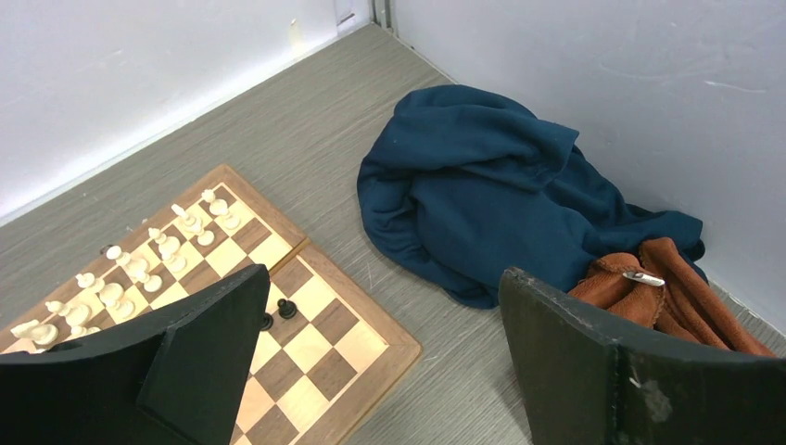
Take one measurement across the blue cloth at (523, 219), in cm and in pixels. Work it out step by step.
Real span ≈ 16.4 cm
Edge pixels: (470, 305), (578, 134)
Apparent span = √((578 - 470)² + (305 - 134)²) = 202 px
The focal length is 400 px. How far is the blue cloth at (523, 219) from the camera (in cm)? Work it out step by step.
Distance = focal length × real span / apparent span = 400 × 16.4 / 202 = 32.5 cm
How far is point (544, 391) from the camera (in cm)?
10.7
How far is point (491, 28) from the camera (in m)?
0.445
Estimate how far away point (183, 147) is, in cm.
48.8
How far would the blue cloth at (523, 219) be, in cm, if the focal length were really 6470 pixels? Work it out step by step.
Distance = focal length × real span / apparent span = 6470 × 16.4 / 202 = 525.3 cm
